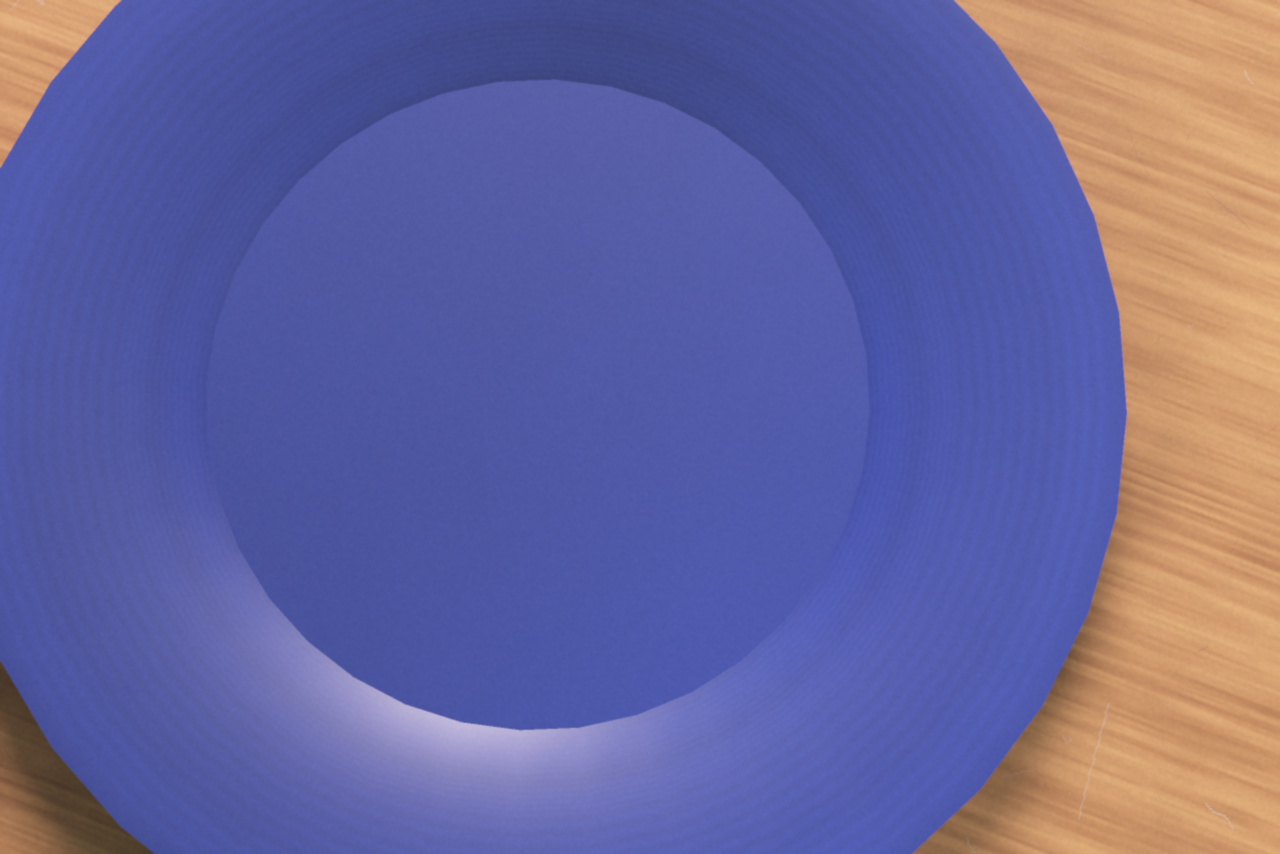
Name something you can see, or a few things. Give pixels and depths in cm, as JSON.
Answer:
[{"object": "plate", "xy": [546, 422], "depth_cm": 51.6}]

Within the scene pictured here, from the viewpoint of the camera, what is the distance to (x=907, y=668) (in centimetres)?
50.0

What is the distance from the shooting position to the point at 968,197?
0.52m

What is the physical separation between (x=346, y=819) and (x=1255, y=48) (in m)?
0.23

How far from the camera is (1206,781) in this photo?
1.663 ft

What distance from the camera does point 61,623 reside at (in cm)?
50.0

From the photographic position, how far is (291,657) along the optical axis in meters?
0.51

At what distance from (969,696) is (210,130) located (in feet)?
0.59

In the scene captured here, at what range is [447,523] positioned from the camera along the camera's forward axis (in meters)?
0.51

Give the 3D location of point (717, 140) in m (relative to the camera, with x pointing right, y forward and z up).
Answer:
(0.015, 0.526, 0.056)

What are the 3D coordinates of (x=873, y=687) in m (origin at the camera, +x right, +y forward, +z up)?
(0.043, 0.500, -0.048)

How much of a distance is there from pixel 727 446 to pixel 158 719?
118 mm

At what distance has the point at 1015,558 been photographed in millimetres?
502

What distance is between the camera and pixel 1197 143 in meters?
0.53

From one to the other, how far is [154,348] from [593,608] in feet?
0.32
